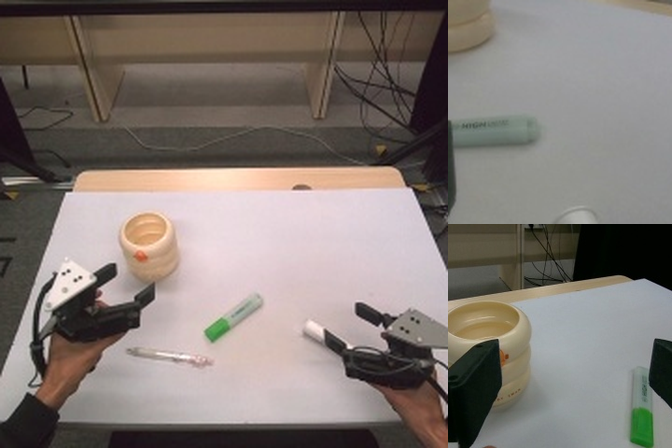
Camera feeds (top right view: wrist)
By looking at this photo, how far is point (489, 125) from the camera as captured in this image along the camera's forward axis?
27.7 cm

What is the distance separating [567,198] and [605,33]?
0.851ft

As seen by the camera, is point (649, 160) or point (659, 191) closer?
point (659, 191)

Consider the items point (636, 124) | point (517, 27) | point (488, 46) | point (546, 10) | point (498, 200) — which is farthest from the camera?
point (546, 10)

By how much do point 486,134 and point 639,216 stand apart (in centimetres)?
12.7

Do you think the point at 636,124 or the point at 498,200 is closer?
the point at 498,200

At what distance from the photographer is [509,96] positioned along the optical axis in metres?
0.335

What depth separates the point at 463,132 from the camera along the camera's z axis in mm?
275

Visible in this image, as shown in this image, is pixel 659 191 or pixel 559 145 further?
pixel 559 145

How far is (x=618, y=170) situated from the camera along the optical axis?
255 millimetres

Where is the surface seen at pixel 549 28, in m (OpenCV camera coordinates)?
(-0.014, -0.105, 0.457)

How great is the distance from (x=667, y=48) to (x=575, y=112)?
0.157 m

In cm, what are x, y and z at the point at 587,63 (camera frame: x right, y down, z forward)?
(2.8, -5.1, 38.1)

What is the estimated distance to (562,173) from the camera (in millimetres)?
254

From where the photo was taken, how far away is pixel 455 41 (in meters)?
0.400

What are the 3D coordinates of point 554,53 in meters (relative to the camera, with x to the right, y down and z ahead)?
(-0.007, -0.065, 0.401)

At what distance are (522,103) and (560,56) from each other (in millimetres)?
94

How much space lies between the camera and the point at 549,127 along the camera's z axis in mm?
296

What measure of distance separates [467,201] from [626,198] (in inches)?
4.14

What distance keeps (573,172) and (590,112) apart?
2.84 inches

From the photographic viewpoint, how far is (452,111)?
1.039 feet

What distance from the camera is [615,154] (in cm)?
26.9

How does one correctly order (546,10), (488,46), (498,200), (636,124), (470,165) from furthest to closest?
(546,10)
(488,46)
(636,124)
(470,165)
(498,200)
